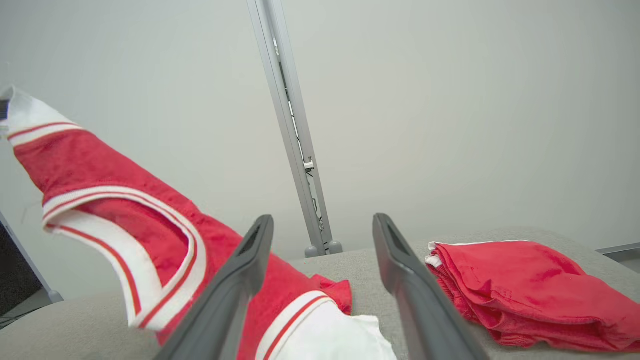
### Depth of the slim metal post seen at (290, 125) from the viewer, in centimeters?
63.3cm

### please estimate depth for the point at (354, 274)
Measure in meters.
0.358m

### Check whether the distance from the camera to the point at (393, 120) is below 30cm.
Nope

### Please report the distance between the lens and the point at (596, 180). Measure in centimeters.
62.5cm

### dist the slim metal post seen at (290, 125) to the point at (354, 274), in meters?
0.424m

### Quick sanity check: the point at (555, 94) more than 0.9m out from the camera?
Nope

